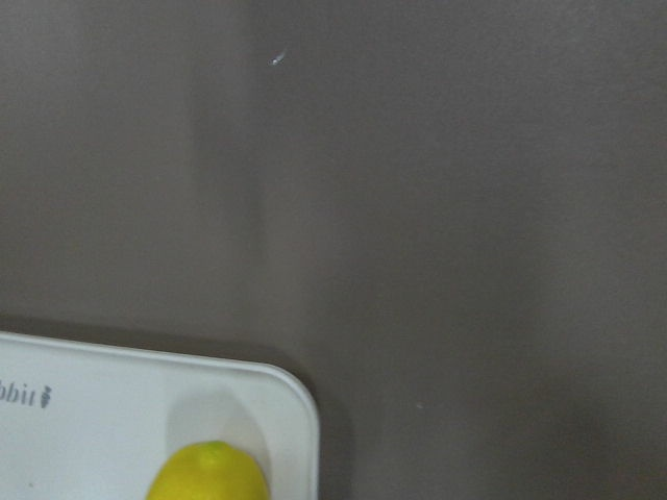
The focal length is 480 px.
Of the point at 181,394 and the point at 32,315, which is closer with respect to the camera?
the point at 181,394

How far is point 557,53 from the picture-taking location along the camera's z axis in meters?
0.217

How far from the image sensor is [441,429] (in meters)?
0.252

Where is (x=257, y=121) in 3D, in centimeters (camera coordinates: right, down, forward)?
(-4.1, -6.9, 26.0)

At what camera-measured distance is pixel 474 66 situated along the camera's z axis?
0.227 meters

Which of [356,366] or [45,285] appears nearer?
[356,366]

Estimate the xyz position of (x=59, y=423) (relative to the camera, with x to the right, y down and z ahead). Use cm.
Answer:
(-17.9, 11.4, 31.4)

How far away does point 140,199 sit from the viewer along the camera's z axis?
285 millimetres

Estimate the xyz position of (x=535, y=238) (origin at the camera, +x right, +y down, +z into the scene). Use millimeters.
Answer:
(95, -5, 229)

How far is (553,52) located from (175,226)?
0.707ft

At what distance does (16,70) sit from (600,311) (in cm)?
36.0

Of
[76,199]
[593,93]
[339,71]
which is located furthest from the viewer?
[76,199]

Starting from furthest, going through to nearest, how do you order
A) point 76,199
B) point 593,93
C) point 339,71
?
point 76,199 → point 339,71 → point 593,93

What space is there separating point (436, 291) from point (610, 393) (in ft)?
0.307

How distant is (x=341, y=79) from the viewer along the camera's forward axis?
0.803 ft

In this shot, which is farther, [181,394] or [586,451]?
[181,394]

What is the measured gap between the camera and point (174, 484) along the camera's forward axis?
0.779 feet

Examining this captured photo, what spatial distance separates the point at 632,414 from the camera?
22.7 centimetres

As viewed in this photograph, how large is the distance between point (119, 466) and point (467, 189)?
0.886ft

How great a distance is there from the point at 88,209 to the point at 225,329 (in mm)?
114

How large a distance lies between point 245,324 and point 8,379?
17.9cm

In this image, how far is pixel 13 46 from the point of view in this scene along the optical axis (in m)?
0.297

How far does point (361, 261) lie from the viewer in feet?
0.830
